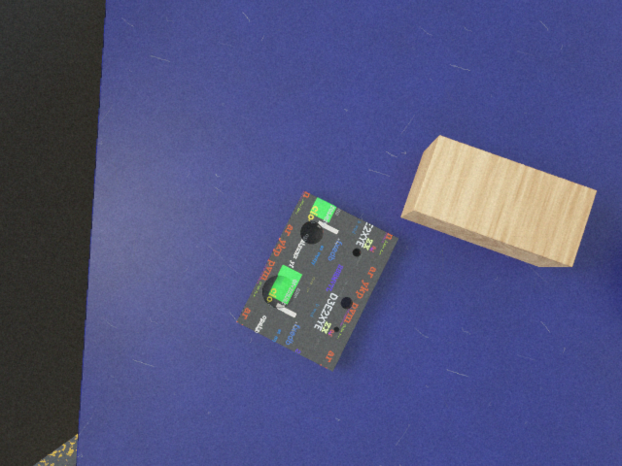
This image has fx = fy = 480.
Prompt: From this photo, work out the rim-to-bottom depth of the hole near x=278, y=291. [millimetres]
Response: 11 mm

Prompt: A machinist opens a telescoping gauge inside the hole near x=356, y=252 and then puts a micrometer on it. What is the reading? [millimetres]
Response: 9 mm

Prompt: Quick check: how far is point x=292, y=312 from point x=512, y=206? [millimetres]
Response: 241 mm

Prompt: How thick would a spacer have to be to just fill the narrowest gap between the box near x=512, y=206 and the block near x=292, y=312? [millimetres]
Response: 25 mm

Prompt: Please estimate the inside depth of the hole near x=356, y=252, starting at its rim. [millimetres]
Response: 18 mm

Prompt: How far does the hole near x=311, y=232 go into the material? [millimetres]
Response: 22 mm

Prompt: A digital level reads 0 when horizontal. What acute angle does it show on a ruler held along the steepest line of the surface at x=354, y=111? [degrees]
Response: 0°

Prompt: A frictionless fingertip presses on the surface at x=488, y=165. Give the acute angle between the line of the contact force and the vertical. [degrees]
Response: 0°

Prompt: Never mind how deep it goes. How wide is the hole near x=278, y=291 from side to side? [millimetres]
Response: 34 mm

